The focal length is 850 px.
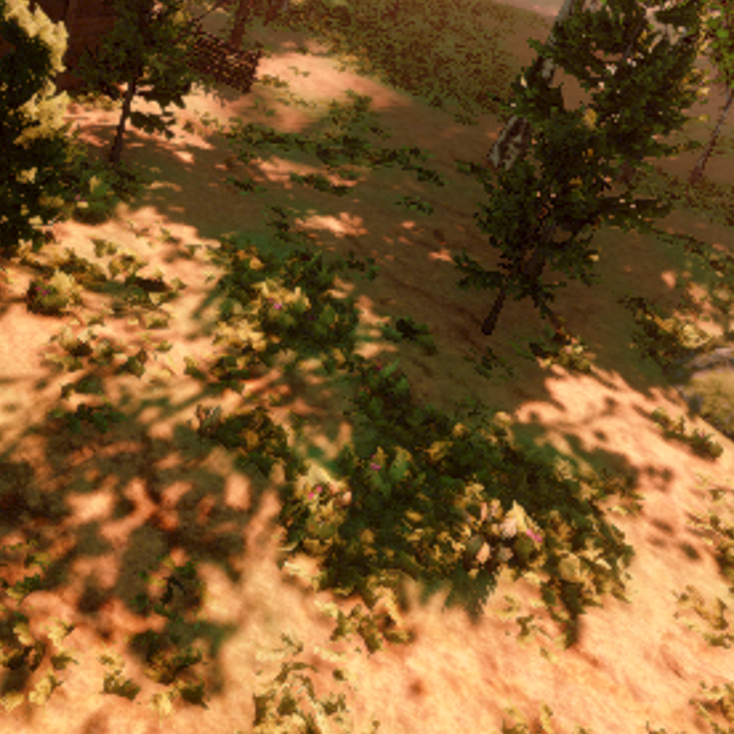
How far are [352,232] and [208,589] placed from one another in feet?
27.6

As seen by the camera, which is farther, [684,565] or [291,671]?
[684,565]

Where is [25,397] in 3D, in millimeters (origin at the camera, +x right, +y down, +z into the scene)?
(-3529, 259, 8756)

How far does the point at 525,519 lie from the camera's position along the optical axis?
9.63m

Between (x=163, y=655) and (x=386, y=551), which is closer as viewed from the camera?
(x=163, y=655)

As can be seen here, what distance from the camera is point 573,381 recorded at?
42.1ft

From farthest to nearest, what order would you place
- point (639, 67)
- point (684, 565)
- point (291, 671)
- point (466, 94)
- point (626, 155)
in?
1. point (466, 94)
2. point (626, 155)
3. point (639, 67)
4. point (684, 565)
5. point (291, 671)

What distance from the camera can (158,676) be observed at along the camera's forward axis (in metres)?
6.91

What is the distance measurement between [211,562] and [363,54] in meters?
19.1

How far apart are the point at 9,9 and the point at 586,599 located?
320 inches

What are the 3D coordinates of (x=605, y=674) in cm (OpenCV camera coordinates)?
(210, 264, 846)

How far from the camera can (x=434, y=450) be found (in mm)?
10200

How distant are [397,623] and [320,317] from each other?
14.9ft

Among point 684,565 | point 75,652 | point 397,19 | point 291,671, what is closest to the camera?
point 75,652

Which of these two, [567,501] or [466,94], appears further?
[466,94]

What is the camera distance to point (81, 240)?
452 inches

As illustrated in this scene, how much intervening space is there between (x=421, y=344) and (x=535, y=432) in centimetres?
199

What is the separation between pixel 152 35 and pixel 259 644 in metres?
9.35

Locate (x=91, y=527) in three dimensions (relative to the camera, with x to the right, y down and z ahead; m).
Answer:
(-2.46, 1.35, 7.80)

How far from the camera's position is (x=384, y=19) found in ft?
92.4

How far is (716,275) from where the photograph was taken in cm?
1716

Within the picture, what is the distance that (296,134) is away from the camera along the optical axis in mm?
18242

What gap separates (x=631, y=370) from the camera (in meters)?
13.7
